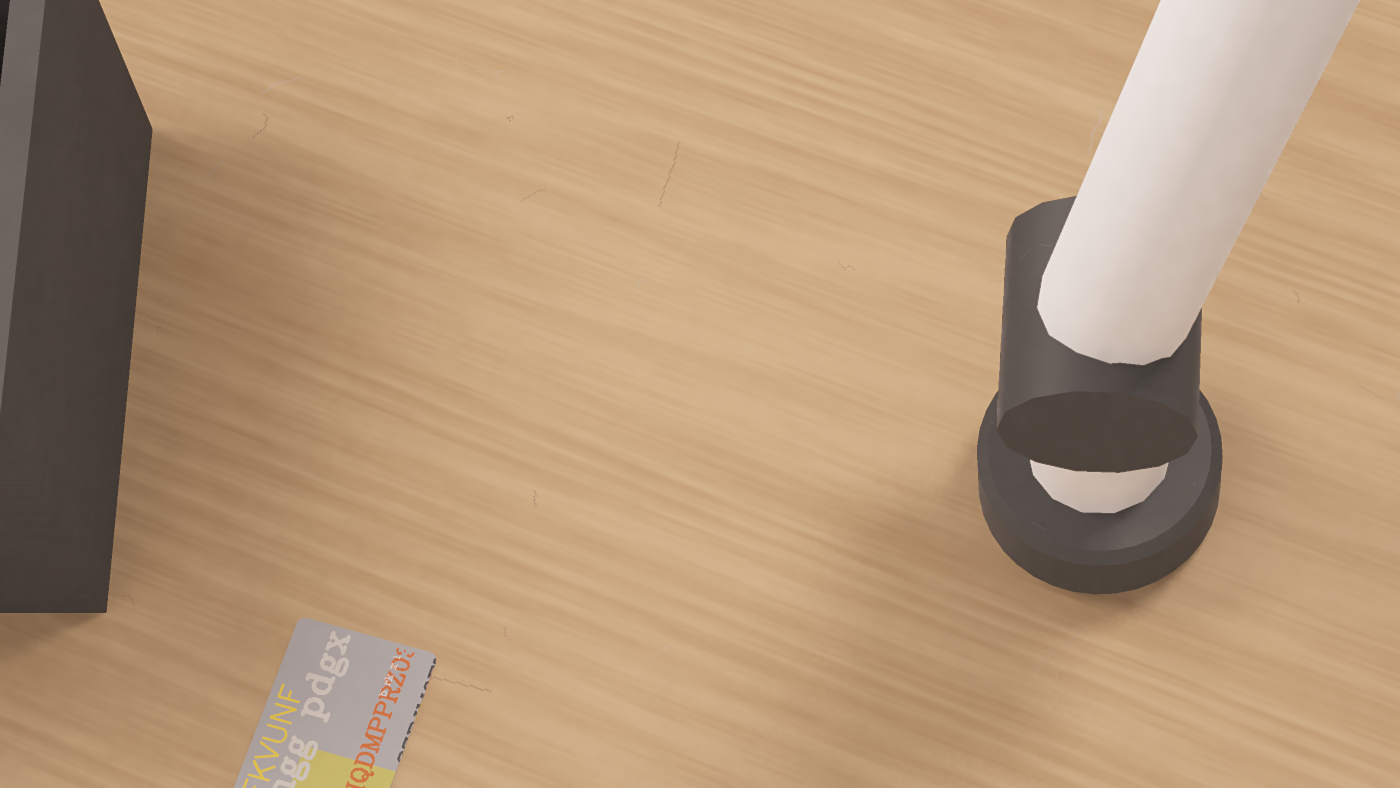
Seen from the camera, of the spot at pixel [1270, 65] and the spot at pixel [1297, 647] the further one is the spot at pixel [1297, 647].
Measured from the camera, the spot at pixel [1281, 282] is 156 centimetres away.
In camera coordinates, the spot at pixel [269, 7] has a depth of 164 centimetres.
